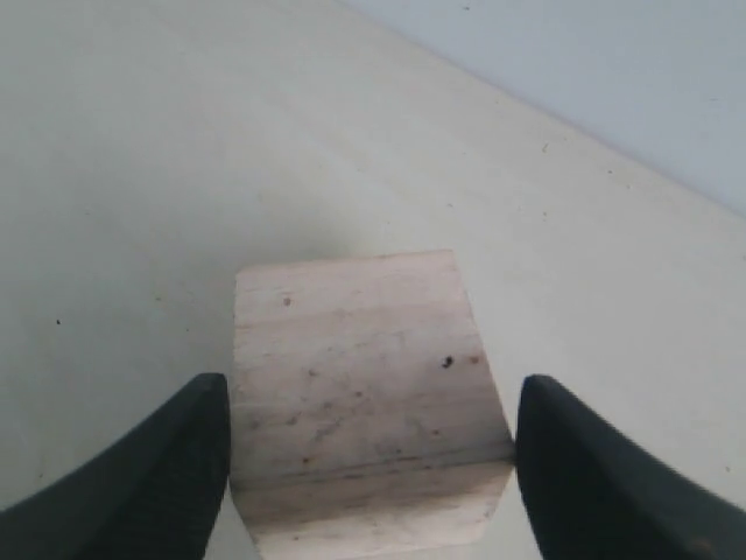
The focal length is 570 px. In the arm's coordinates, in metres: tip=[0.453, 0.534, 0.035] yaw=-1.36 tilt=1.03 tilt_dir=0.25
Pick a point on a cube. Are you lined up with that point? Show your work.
Cube: at (363, 398)
Where the gripper would land if lowered vertically: (369, 418)
Gap right in the picture ≈ -0.002 m
Gap up in the picture ≈ 0.005 m
Picture right, in the arm's axes = (cos(yaw), sin(yaw)) = (cos(-1.36), sin(-1.36)) = (0.209, -0.978)
Picture up, in the arm's axes = (-sin(yaw), cos(yaw)) = (0.978, 0.209)
Move = gap right · picture right + gap up · picture up = -0.002 · (0.209, -0.978) + 0.005 · (0.978, 0.209) = (0.004, 0.003) m
Target = tip + move = (0.453, 0.534) + (0.004, 0.003) = (0.457, 0.537) m
Distance to move = √(0.004² + 0.003²) = 0.005 m
Lined up (within 0.02 m)? 0.005 < 0.02, so yes
